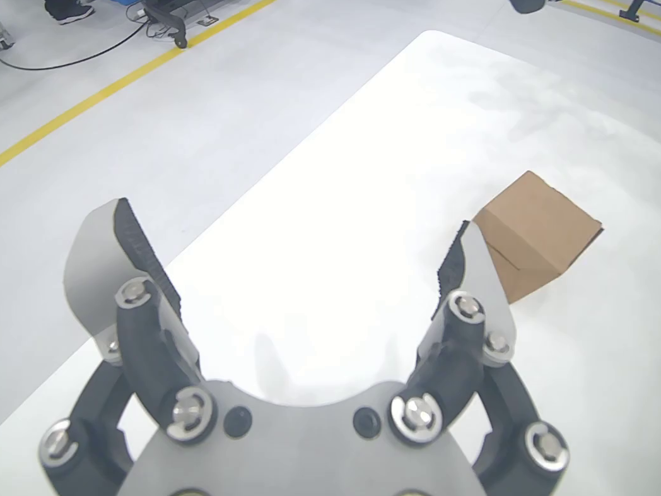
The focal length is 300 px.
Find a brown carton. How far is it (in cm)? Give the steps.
Pixel: (533, 231)
Opposite edges: (498, 194), (563, 272)
Size in the image = sqrt((563 - 498)^2 + (272 - 194)^2) = 102 px
Physical size: about 8.3 cm
Distance from the camera = focal length * physical size / size in the image = 300 * 8.3 / 102 = 24.4 cm
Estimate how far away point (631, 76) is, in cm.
156.1
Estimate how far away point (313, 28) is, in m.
1.910
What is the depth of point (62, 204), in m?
1.165
